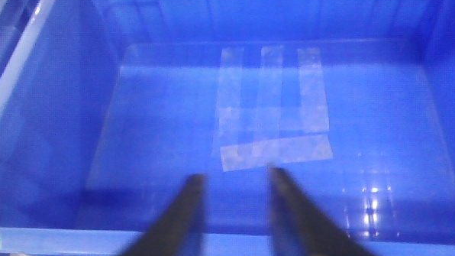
<question>What forward advance puts the fingertips level with the empty blue box at (50, 36)? In cm, please. No need to be exact.</question>
<answer>25 cm.</answer>
<question>Sideways move to line up with the empty blue box at (50, 36), please. In cm, please. No need to be exact.</question>
<answer>Left by 17 cm.</answer>
